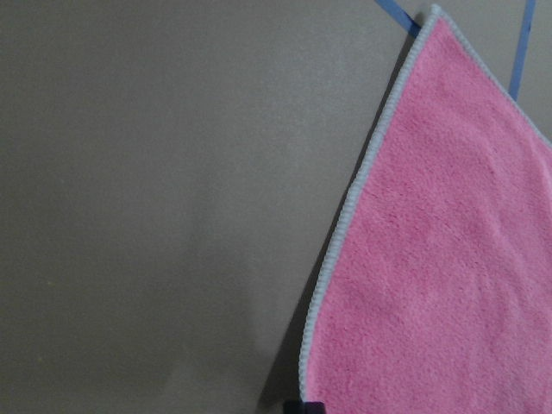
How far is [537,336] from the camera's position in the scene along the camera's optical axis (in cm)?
25.0

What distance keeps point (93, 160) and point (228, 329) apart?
82 mm

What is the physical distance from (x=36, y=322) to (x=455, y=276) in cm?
19.7

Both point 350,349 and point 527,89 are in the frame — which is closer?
point 350,349

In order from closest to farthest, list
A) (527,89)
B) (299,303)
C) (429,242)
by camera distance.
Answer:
(299,303) < (429,242) < (527,89)

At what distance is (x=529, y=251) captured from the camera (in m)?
0.254

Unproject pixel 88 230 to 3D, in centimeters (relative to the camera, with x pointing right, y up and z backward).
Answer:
(-6.5, -0.8, -13.9)

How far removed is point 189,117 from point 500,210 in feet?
0.638

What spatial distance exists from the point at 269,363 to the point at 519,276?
6.86 inches

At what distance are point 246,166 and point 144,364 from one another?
0.086 metres

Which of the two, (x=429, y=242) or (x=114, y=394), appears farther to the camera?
(x=429, y=242)

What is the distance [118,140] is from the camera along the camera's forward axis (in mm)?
147

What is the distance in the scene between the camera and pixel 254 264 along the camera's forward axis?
16.8 centimetres

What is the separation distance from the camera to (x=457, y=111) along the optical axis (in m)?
0.235

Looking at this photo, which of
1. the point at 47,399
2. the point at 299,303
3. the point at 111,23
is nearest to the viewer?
the point at 47,399

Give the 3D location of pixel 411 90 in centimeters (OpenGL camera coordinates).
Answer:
(7.5, 6.5, -22.0)

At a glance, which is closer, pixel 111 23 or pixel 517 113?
pixel 111 23

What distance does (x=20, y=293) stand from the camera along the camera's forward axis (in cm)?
12.8

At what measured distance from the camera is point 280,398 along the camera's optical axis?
6.59 inches

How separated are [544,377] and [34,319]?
28.4 cm

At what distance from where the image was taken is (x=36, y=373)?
128mm

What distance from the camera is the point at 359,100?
205 mm

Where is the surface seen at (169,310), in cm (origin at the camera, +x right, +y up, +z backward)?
(-4.0, -3.8, -15.0)
